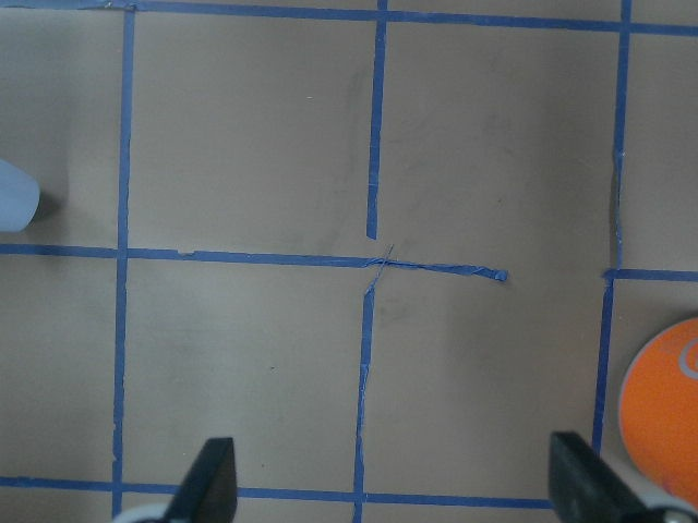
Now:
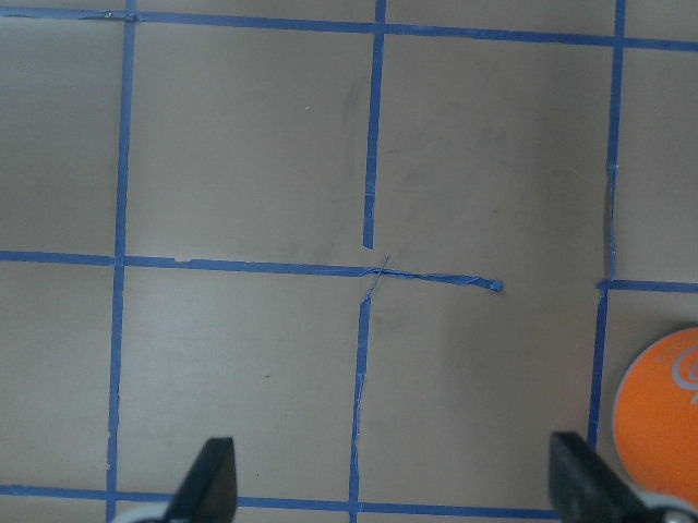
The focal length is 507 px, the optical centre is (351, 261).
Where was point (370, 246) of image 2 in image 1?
[373, 237]
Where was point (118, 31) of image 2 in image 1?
[118, 21]
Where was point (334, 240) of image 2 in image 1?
[337, 230]
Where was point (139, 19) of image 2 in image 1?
[139, 8]
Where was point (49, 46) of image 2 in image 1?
[49, 37]
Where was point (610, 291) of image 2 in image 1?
[616, 280]
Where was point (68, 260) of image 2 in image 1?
[71, 253]
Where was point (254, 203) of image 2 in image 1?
[257, 194]
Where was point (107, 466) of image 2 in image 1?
[113, 458]
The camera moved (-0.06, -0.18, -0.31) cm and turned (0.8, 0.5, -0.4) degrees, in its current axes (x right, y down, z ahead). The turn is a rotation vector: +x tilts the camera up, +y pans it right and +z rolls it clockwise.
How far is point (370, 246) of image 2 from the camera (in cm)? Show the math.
In image 1: (373, 237)
Lens distortion: small
With the camera's turn undone = (373, 237) rotated by (-0.8, -0.5, 0.4) degrees = (369, 244)
Parallax in y = 244 − 246 = -2 px, too small to triangulate
Depth ≈ 50.5 cm
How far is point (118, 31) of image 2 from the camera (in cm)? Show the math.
In image 1: (118, 21)
Lens distortion: small
With the camera's turn undone = (118, 21) rotated by (-0.8, -0.5, 0.4) degrees = (116, 27)
Parallax in y = 27 − 31 = -4 px, too small to triangulate
Depth ≈ 49.5 cm
